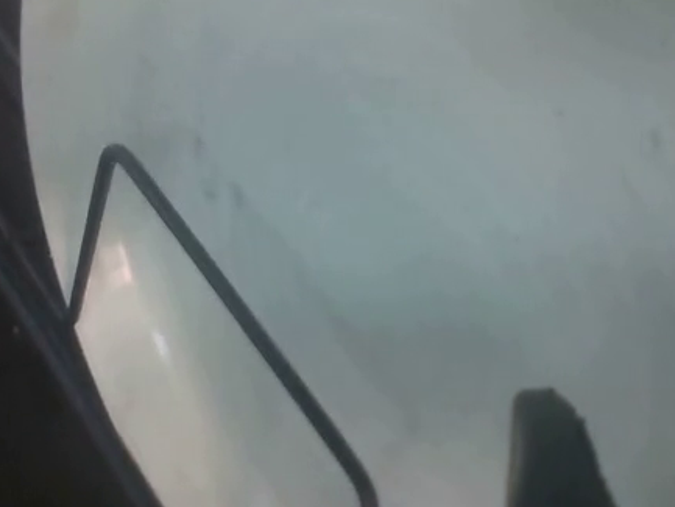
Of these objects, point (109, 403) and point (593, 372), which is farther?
point (109, 403)

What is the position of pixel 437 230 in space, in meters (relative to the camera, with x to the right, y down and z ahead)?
(0.015, -0.004, 0.145)

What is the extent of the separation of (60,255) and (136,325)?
23mm

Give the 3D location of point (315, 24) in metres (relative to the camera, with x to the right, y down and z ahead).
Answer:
(-0.003, -0.035, 0.146)

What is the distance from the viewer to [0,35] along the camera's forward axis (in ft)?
0.894

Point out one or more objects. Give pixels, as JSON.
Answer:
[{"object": "divider wire", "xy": [228, 303]}]

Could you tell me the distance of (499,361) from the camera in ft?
0.475

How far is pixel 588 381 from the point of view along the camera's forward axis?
132 mm

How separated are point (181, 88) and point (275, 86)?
0.080 ft

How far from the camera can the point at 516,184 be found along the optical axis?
0.428ft

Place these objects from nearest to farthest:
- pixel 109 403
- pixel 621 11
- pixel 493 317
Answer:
pixel 621 11 < pixel 493 317 < pixel 109 403

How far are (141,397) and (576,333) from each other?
0.114 metres

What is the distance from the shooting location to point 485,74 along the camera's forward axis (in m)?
0.126

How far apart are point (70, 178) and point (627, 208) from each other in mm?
124

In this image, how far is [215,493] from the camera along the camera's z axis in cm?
20.6

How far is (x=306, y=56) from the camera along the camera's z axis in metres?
0.151

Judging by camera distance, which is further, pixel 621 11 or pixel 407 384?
pixel 407 384

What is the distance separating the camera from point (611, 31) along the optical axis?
0.106 meters
